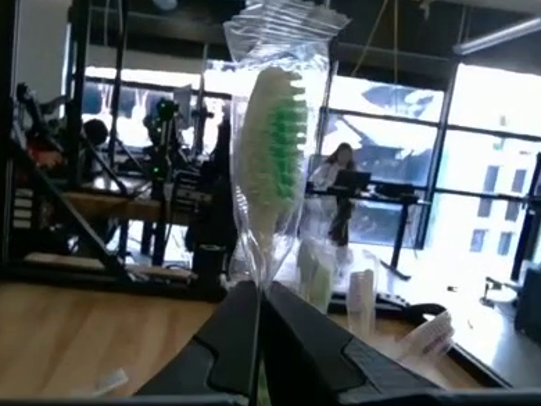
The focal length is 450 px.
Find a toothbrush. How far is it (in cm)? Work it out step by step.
Pixel: (273, 129)
Opposite edges: (237, 171), (299, 176)
Size in pixels = √((299 - 237)² + (176 - 171)²) = 62 px
Real size ≈ 1.6 cm
Distance = focal length · real size / size in pixels = 450 · 1.6 / 62 = 11.6 cm
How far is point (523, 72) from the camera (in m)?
4.57
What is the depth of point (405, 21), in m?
4.45
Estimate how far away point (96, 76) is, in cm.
368.0
